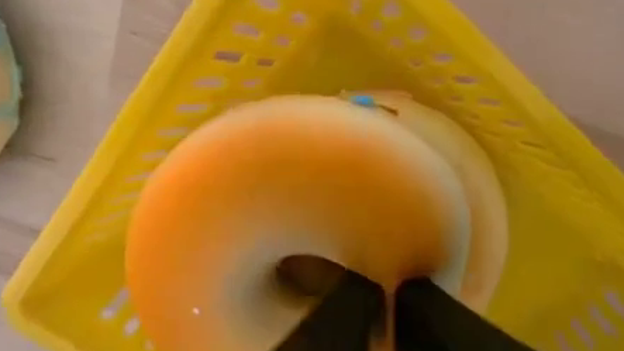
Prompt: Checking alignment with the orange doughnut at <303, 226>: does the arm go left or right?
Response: left

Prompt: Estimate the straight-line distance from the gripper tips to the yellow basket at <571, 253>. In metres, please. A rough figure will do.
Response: 0.08 m

